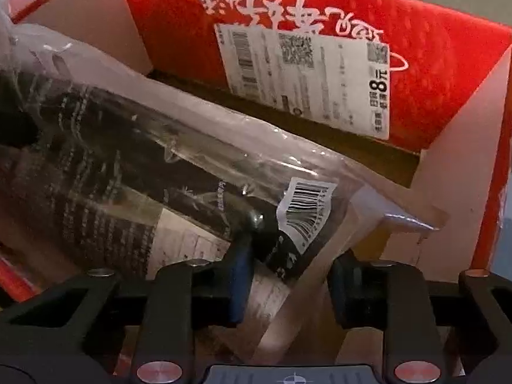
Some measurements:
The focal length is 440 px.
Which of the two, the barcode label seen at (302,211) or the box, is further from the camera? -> The box
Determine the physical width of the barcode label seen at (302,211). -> Around 15 mm
